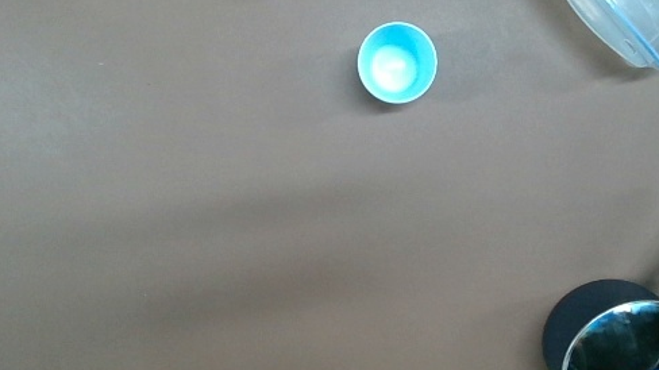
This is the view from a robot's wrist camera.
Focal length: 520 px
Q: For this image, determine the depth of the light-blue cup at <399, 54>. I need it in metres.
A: 0.572 metres from the camera.
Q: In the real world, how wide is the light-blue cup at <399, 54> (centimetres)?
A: About 8.3 centimetres.
